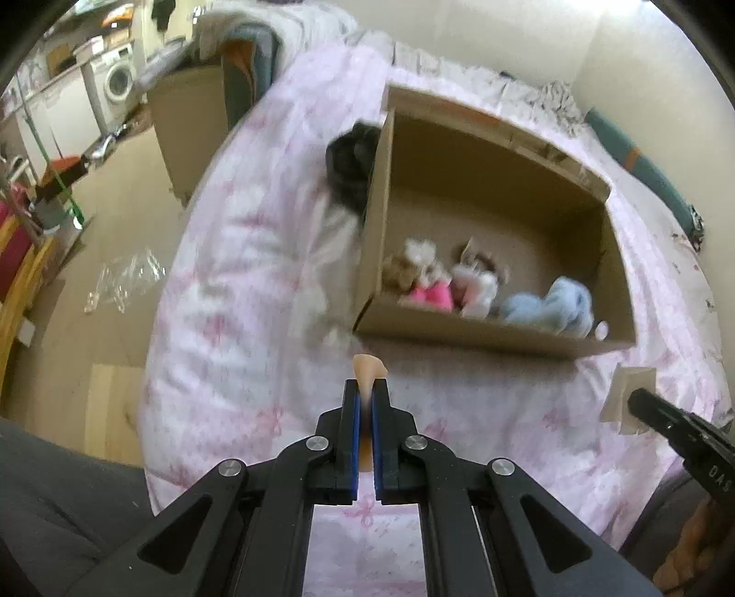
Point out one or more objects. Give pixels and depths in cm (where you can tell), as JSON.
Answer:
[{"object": "open cardboard box", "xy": [382, 207], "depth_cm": 16.8}, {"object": "pink bow-print cover", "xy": [238, 275], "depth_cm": 23.7}, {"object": "pink-and-white plush", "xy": [431, 290], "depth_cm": 23.3}, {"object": "light blue plush", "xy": [551, 298], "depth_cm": 19.8}, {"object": "washing machine", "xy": [118, 80]}]

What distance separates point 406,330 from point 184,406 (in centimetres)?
18.0

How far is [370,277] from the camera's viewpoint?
0.553 ft

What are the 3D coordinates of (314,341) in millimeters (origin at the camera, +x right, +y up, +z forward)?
(-39, -23, 219)

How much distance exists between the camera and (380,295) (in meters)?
0.151

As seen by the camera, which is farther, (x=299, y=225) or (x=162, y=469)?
(x=299, y=225)

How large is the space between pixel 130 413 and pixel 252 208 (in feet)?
1.783

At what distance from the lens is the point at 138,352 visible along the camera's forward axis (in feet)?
2.076

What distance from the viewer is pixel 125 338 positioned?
2.101ft

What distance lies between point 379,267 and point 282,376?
4.49 inches

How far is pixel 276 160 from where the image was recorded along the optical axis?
0.301 meters

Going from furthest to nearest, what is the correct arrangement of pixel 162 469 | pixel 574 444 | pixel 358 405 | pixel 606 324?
1. pixel 606 324
2. pixel 574 444
3. pixel 162 469
4. pixel 358 405

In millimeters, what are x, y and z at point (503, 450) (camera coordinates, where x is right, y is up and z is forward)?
(121, -120, 204)

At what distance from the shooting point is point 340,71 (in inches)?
17.70

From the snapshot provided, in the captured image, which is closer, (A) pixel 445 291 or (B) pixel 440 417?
(B) pixel 440 417

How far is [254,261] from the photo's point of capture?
25.1 centimetres

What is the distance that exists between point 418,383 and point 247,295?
159 millimetres

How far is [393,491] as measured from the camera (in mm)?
62
